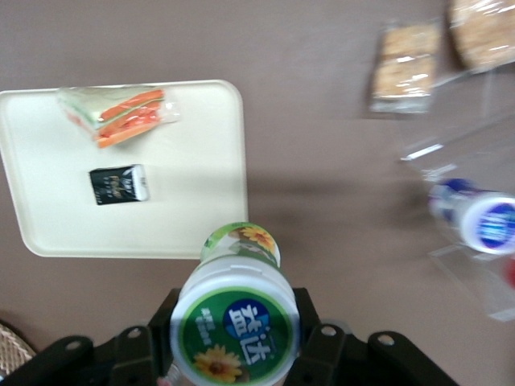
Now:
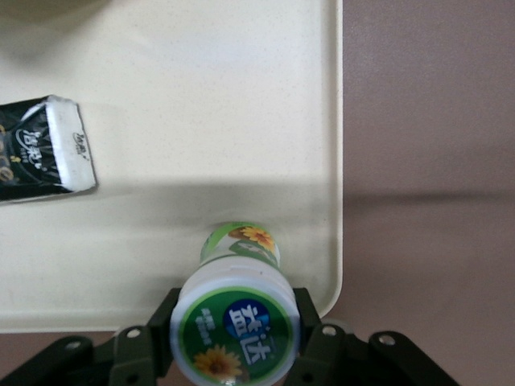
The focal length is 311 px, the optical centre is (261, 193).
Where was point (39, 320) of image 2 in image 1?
[122, 253]
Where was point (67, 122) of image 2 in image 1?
[139, 174]
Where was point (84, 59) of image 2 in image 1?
[145, 148]
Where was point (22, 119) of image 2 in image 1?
[124, 174]
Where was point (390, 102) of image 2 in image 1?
[266, 168]
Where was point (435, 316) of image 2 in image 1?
[291, 258]
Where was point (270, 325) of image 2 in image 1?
moved
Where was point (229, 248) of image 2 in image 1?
moved
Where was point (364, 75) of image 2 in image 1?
[255, 157]
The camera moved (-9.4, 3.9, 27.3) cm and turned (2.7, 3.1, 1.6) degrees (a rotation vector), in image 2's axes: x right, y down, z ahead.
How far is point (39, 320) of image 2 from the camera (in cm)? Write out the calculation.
Match in image 1: (122, 253)
Lens distortion: small
Without the rotation = (122, 253) rotated by (-2.7, -3.1, -1.6) degrees = (102, 274)
Disparity in x = 102 - 39 = 63 px
Pixels from centre = 102 - 261 = -159 px
Depth = (focal length * move right - pixels from centre * move ahead) / disparity = (311 * (-9.4) - (-159) * 27.3) / 63 = (-2923.4 - (-4340.7)) / 63 = 1417.3 / 63 = 22.5 cm
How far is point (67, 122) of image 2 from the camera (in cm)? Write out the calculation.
Match in image 1: (139, 174)
Lens distortion: small
Without the rotation = (139, 174) rotated by (-2.7, -3.1, -1.6) degrees = (119, 192)
Disparity in y = 192 - 122 = 70 px
Pixels from centre = 192 - 193 = -1 px
Depth = (focal length * move down - pixels from centre * move ahead) / disparity = (311 * 3.9 - (-1) * 27.3) / 70 = (1212.9 - (-27.3)) / 70 = 1240.2 / 70 = 17.7 cm
